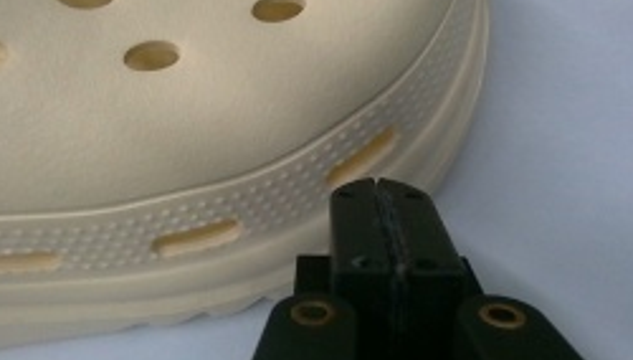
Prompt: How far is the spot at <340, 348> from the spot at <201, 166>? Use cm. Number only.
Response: 5.6

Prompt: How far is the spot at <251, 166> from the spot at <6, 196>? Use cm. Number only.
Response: 4.7

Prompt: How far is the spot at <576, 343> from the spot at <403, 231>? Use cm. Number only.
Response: 7.1

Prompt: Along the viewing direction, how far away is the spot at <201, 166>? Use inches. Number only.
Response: 4.3

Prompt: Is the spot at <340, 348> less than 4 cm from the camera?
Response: No

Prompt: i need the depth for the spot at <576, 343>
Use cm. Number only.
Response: 12.7

